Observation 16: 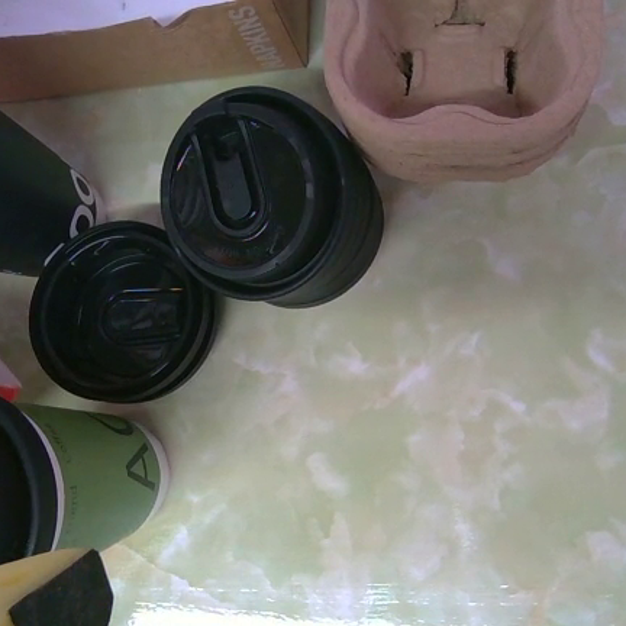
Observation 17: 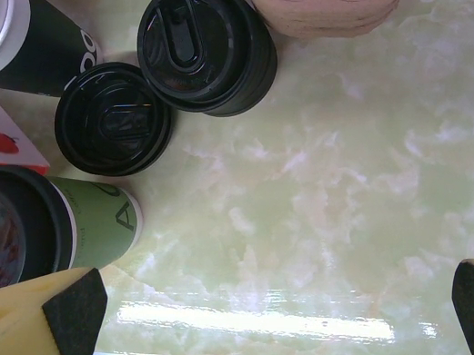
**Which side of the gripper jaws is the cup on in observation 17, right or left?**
left

